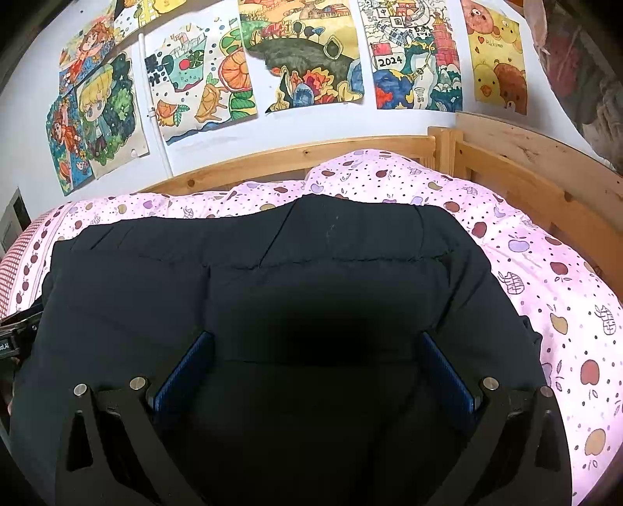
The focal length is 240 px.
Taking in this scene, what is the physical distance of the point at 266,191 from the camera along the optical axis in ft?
0.893

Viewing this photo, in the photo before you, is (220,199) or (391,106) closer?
(220,199)

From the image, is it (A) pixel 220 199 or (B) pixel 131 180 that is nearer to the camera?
(A) pixel 220 199

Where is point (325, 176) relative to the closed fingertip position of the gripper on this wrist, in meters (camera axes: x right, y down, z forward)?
(0.012, -0.140, 0.152)

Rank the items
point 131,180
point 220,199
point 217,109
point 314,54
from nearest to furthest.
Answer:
point 220,199
point 314,54
point 217,109
point 131,180

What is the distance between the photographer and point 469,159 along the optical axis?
40.2cm

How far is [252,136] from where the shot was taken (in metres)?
0.482

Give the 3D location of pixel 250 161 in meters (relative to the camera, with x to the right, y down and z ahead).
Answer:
(-0.133, -0.206, 0.457)

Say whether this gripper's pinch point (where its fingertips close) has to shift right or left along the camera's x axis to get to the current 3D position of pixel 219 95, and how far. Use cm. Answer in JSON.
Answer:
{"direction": "left", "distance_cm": 21.7}

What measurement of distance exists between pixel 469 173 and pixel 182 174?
646 millimetres

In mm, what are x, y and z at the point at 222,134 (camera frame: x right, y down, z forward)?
(-213, -292, 472)

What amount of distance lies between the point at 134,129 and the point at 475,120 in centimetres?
82.4

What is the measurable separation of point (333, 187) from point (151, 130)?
1.749 feet

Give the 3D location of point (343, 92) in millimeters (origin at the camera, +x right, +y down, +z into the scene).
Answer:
(64, -375, 435)

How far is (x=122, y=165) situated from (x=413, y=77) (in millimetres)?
789

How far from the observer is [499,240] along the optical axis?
15.5cm

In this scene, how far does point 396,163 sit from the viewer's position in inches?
9.81

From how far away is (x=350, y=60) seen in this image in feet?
1.280

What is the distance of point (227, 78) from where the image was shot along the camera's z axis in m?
0.396

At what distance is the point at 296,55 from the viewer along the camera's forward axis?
0.379 m

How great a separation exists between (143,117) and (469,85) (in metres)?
0.845

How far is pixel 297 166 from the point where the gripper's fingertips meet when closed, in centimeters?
41.0

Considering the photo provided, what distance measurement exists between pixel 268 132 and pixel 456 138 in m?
0.424

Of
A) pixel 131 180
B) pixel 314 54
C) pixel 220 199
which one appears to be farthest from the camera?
pixel 131 180

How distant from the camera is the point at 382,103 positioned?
449 millimetres

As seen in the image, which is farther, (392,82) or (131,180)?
(131,180)
